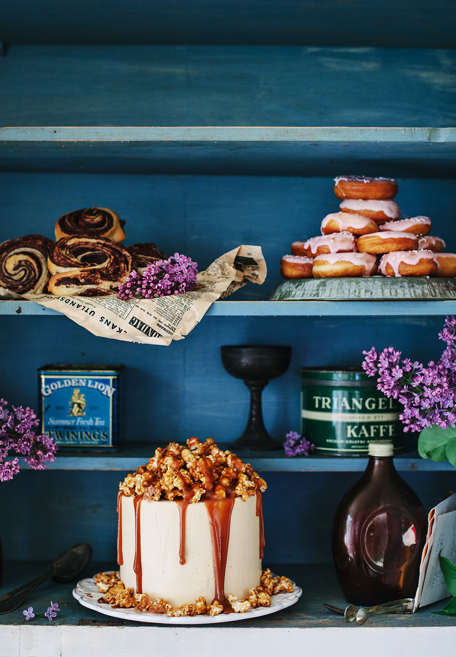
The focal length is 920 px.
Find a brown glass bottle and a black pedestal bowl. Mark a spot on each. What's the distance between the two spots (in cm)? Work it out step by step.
Brown glass bottle: pixel (378, 535), depth ≈ 106.7 cm
Black pedestal bowl: pixel (255, 382), depth ≈ 120.1 cm
Gap in the image plane ≈ 21.9 cm
Depth gap = 120.1 - 106.7 = 13.4 cm
Straight-line distance = √(gap in the image plane² + depth gap²) = √(21.9² + 13.4²) = 25.7 cm
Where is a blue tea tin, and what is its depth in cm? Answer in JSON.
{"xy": [80, 405], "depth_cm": 117.0}
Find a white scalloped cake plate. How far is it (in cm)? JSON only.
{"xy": [93, 595], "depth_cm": 106.9}
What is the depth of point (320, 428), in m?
1.161
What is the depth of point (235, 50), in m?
1.272
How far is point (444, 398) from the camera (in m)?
1.082
